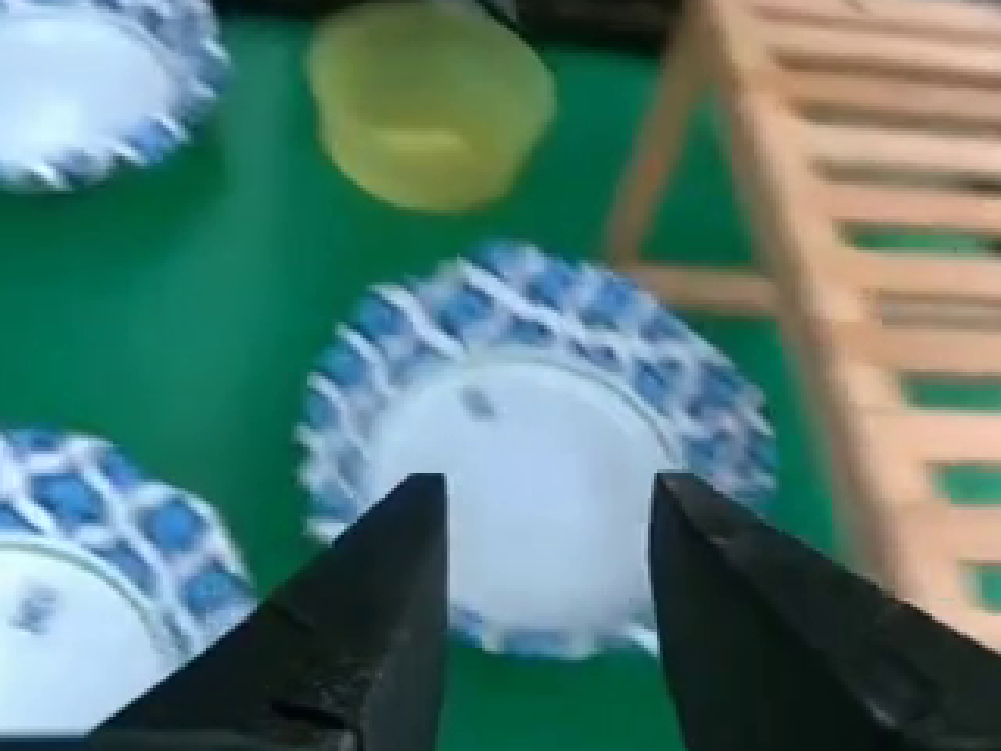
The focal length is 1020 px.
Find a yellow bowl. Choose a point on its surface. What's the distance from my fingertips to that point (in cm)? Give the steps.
Where the fingertips would meet: pixel (580, 533), depth ≈ 10.9 cm
Yellow bowl: pixel (436, 95), depth ≈ 55.2 cm
Forward = object depth - fingertip depth = 55.2 - 10.9 = 44.3 cm
Right of the fingertips ≈ -3.5 cm
Down from the fingertips ≈ -16.1 cm
Total distance = √(forward² + right² + down²) = √(44.3² + (-3.5)² + (-16.1)²) = 47.3 cm
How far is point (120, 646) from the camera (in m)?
0.35
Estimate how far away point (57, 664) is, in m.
0.34
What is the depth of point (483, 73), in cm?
54.8
